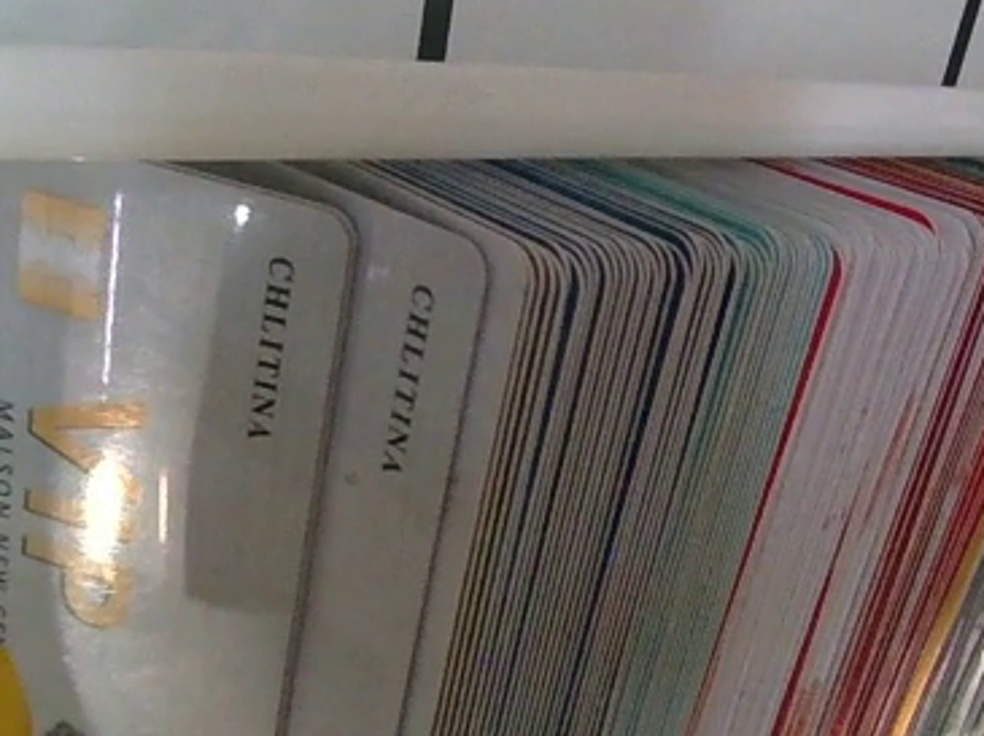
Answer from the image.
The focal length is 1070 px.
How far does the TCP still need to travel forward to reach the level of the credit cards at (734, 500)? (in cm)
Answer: 1.7 cm
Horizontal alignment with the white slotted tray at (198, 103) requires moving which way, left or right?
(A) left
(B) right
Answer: A
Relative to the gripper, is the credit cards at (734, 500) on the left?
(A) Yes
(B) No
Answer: B
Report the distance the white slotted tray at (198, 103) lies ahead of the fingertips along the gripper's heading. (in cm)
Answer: 0.9 cm
